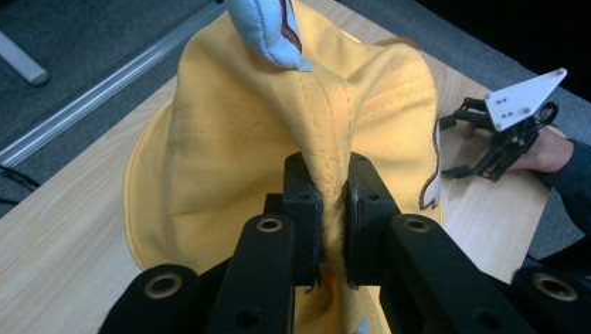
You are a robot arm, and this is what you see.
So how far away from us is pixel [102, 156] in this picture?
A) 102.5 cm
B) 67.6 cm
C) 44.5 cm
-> C) 44.5 cm
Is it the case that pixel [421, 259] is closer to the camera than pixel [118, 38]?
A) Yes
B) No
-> A) Yes
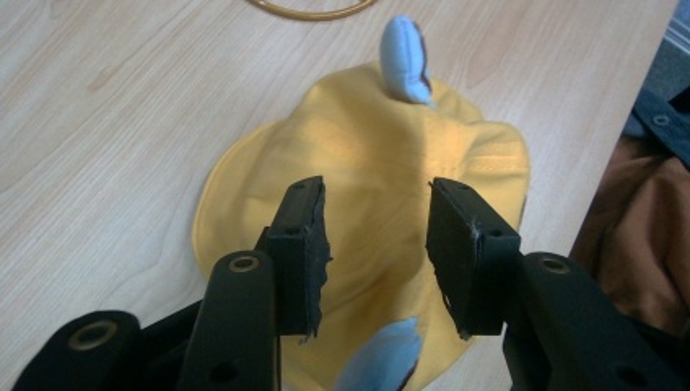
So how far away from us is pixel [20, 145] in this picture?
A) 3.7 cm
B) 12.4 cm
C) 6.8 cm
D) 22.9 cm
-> D) 22.9 cm
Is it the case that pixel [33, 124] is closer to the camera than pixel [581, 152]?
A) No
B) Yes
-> B) Yes
